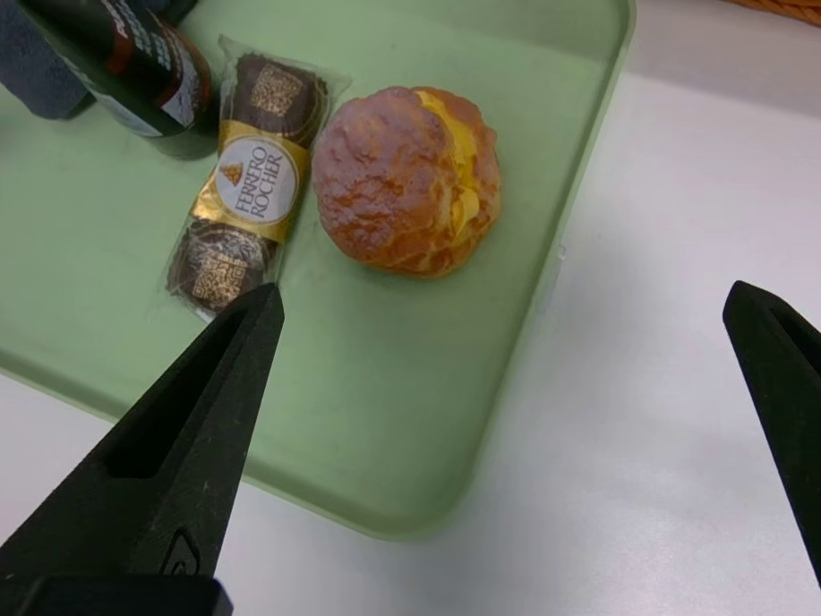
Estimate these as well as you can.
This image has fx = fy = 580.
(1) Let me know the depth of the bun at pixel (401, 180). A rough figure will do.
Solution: 8in
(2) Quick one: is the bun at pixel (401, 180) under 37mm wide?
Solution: nope
